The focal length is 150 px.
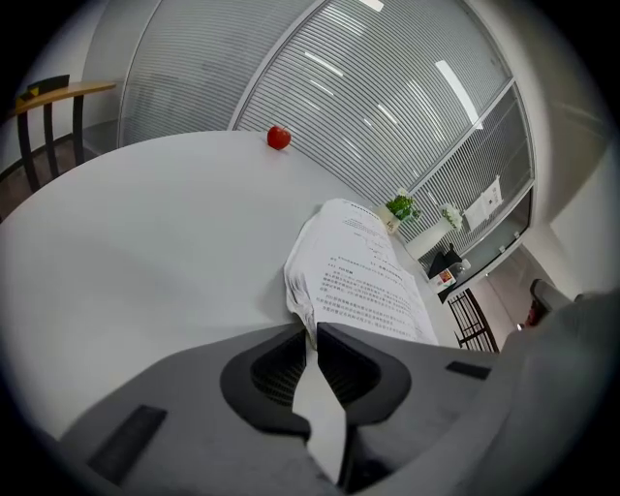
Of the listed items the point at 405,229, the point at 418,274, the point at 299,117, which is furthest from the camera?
the point at 405,229

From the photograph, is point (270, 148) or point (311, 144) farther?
point (311, 144)

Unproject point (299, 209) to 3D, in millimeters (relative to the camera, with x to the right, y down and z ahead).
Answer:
(-19, -68, 241)

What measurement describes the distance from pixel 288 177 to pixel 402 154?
2.682 feet

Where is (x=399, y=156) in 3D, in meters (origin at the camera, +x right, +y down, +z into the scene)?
(0.530, -0.560, 0.710)

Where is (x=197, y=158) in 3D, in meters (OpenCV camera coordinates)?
(-0.174, -0.141, 0.169)

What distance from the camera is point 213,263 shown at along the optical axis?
0.341 ft

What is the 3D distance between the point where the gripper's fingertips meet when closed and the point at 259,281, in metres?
0.059

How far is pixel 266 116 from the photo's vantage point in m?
0.603

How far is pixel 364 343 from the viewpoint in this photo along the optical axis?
0.071m

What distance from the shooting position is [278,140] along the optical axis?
41.4 centimetres

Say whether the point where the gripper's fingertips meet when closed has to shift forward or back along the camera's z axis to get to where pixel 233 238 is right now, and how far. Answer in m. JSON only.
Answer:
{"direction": "forward", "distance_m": 0.020}

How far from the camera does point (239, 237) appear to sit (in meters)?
0.135

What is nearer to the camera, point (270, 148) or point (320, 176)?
point (270, 148)

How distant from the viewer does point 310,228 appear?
21.1cm

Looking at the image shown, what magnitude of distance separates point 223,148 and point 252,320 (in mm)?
322

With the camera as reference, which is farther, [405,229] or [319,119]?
[405,229]

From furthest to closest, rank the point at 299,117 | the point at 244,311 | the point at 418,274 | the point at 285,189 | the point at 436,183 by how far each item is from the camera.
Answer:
the point at 436,183 → the point at 299,117 → the point at 418,274 → the point at 285,189 → the point at 244,311

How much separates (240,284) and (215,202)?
0.100 meters

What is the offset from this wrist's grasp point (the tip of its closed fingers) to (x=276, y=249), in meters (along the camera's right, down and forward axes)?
(-0.045, -0.054, 0.046)

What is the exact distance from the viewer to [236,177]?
0.642ft

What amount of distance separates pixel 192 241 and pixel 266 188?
0.159 m

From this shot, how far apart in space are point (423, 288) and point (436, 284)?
143mm

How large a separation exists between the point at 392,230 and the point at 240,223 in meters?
0.593

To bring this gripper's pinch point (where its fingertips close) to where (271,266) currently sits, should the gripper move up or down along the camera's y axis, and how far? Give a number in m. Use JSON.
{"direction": "up", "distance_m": 0.037}

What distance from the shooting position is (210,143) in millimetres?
221

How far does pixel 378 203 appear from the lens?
0.930 m
